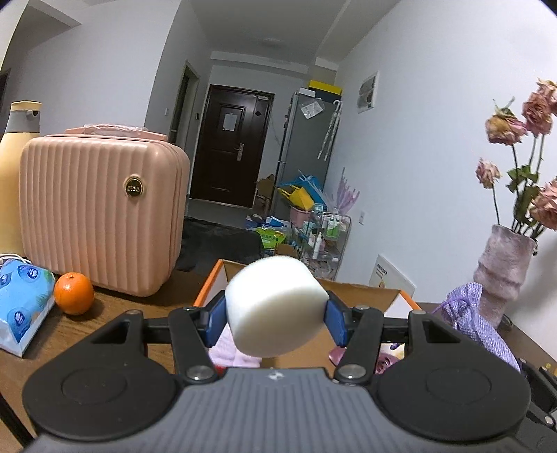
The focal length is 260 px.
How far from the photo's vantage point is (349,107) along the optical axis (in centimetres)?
239.6

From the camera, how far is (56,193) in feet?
0.931

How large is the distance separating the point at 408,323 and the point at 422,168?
4.282 feet

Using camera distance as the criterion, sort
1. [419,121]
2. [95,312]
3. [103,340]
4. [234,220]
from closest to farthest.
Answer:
[103,340] → [95,312] → [419,121] → [234,220]

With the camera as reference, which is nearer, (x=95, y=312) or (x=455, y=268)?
(x=95, y=312)

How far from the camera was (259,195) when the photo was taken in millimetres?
4325

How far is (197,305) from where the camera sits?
0.896 feet

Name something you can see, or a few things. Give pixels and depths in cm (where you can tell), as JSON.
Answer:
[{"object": "blue tissue pack", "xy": [21, 306]}, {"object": "white foam cylinder", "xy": [275, 306], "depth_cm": 12.1}, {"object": "pink ribbed case", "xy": [101, 213], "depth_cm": 30.4}, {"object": "open orange cardboard box", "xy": [366, 296], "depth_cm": 43.4}]

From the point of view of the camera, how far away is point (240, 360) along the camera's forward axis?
0.800 ft

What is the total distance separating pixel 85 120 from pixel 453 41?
10.476 ft

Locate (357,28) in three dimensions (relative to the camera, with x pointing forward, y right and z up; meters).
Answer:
(1.999, 0.837, 2.131)

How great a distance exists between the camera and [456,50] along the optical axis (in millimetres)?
795

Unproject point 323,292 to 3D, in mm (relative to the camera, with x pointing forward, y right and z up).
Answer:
(129, 23, -30)

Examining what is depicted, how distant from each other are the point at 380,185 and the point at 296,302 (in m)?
1.662

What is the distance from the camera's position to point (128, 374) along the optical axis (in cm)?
5.2

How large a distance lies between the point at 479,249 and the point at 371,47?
2192mm

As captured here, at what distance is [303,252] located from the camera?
224.3cm

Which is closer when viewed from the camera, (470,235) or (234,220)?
(470,235)
